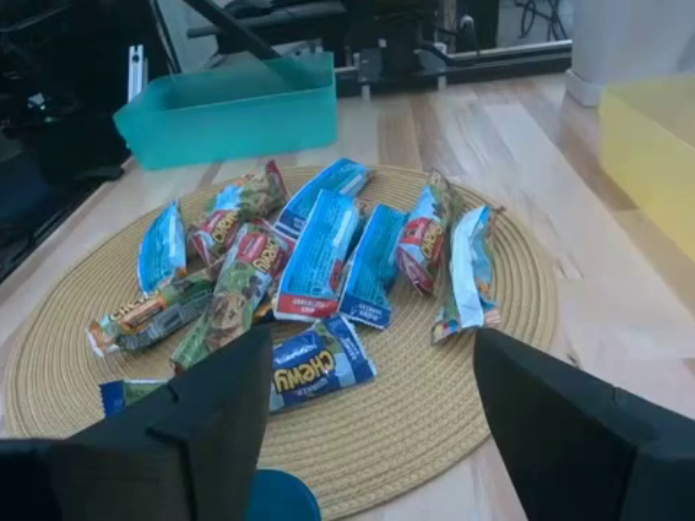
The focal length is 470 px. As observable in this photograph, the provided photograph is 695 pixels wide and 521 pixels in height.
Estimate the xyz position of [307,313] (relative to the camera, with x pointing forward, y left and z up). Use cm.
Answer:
(26.6, 2.3, -3.0)

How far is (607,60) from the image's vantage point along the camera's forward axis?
515 millimetres

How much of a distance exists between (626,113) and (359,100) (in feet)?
1.218

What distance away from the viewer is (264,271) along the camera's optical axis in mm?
290

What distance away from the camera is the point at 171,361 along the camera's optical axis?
9.81 inches

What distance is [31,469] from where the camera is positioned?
3.4cm

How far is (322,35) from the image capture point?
1088mm

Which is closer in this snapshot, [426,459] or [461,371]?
[426,459]

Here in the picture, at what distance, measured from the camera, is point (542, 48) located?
693mm

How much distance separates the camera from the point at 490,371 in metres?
0.099

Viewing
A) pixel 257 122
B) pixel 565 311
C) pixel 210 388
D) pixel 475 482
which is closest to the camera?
pixel 210 388

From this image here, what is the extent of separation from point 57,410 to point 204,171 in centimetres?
33.9

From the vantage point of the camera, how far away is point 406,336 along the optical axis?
10.73 inches

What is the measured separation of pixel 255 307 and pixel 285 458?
0.305 ft

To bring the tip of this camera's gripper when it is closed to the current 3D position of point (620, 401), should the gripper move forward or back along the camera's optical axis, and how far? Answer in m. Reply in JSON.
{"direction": "back", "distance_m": 0.038}

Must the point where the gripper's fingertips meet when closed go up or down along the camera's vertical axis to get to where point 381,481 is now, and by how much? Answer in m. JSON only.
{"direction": "down", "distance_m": 0.074}

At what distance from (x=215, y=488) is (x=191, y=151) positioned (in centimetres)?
53.1

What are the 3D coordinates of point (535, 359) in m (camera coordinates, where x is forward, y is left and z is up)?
(0.089, -0.035, -0.018)

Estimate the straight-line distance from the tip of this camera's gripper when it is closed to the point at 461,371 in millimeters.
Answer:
151

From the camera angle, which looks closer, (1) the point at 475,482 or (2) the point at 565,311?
(1) the point at 475,482

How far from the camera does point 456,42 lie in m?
0.740

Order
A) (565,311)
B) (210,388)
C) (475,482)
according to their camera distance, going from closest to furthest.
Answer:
1. (210,388)
2. (475,482)
3. (565,311)

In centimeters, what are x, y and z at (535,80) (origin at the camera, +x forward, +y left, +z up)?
(65.2, -25.5, 24.6)

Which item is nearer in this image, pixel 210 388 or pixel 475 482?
pixel 210 388

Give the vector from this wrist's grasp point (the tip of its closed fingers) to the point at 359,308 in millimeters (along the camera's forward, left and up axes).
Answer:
(167, -1, -9)

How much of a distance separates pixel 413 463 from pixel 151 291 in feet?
0.628

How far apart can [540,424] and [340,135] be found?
50.5 centimetres
